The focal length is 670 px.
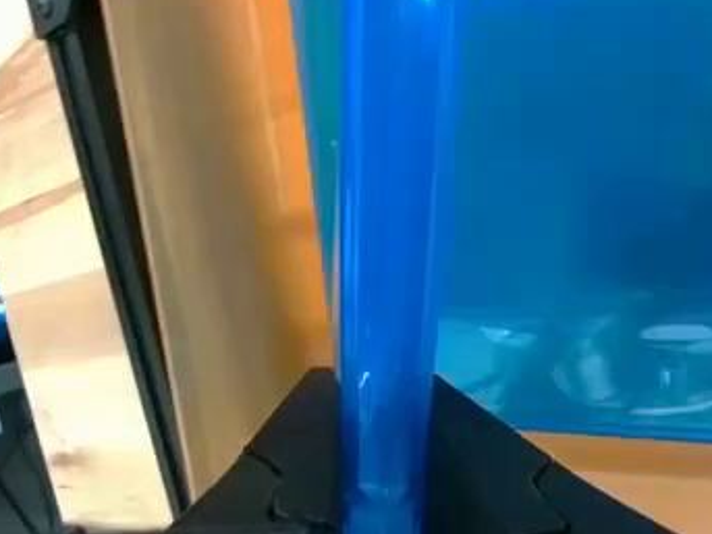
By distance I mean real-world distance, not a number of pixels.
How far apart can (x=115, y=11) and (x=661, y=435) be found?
20.8 centimetres

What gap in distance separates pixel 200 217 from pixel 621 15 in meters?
0.14

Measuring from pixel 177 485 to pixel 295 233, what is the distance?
0.13 metres

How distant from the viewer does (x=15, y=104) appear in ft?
1.10

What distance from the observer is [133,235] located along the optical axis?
286 mm

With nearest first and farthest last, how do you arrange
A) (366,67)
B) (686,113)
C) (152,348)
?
(366,67) → (686,113) → (152,348)

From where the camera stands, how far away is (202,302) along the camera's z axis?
22.9 cm

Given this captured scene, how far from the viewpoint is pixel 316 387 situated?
0.10m

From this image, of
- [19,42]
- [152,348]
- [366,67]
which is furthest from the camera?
[19,42]

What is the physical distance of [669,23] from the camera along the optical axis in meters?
0.18

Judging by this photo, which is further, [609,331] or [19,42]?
[19,42]

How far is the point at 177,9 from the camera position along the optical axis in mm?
230

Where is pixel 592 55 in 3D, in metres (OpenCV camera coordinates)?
(0.065, -0.058, 0.190)

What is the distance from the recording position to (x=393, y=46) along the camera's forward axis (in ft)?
0.23

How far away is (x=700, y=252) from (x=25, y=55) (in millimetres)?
306

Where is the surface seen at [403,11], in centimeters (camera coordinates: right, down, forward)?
(0.5, -2.6, 7.0)

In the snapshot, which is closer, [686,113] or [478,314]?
[686,113]

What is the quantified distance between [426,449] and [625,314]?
13.3 cm

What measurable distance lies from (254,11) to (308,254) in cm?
9.4

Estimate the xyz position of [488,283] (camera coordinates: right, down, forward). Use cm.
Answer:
(4.1, 0.5, 21.1)

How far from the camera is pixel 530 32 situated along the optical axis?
0.644 feet

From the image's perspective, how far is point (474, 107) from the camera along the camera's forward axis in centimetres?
20.6
